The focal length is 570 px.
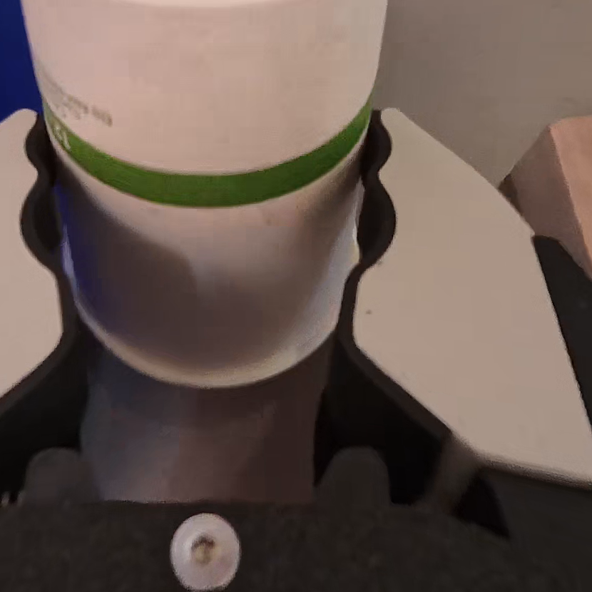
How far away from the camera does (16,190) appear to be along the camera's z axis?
8.9cm

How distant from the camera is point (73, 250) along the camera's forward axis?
0.124 metres

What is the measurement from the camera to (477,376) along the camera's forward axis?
0.249 ft

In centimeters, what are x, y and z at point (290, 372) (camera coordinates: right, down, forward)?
(-0.3, 2.0, 18.4)

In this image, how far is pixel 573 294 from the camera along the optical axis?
0.087 metres

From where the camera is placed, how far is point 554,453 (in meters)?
0.071

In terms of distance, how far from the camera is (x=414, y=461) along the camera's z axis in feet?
0.249

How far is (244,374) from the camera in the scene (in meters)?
0.144

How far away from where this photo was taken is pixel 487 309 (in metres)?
0.083

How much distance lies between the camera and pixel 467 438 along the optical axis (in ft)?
0.231
